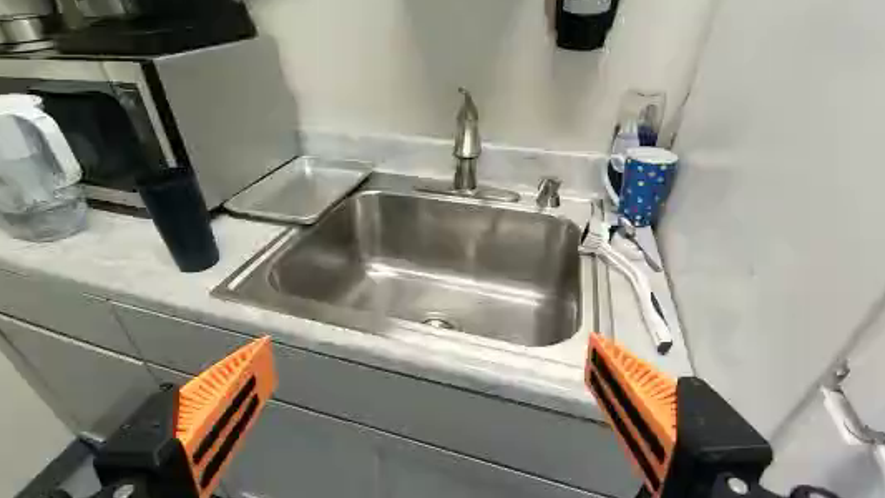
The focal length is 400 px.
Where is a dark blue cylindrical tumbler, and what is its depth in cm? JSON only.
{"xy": [181, 219], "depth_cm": 66.5}
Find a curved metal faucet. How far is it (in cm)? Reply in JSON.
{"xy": [465, 140], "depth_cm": 88.1}
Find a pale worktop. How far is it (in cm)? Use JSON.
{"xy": [115, 258], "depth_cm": 76.5}
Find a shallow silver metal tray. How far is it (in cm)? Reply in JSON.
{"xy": [299, 190], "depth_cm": 98.2}
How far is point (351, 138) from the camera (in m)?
1.08
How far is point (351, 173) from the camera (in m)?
1.07
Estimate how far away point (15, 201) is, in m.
0.76
